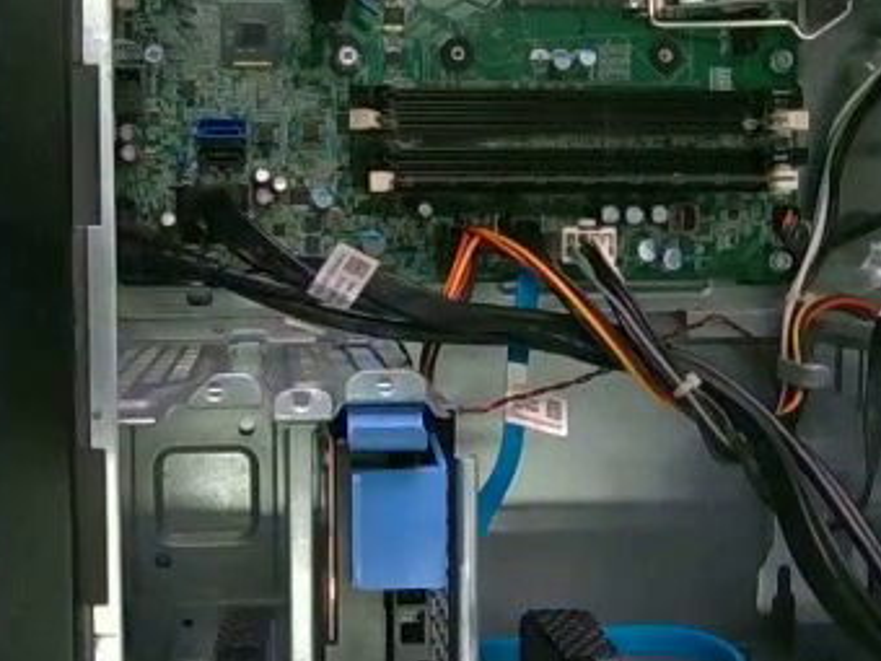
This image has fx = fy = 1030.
<question>Estimate the actual length of the blue bracket located at (402, 467).
a) 7.8 centimetres
b) 4.0 centimetres</question>
<answer>b</answer>
<question>Does the blue bracket located at (402, 467) stretch wider than 4.1 centimetres?
a) No
b) Yes</question>
<answer>a</answer>
<question>What's the camera depth reading for the blue bracket located at (402, 467)?
a) 33.7 centimetres
b) 22.3 centimetres
c) 14.8 centimetres
d) 50.9 centimetres</question>
<answer>b</answer>
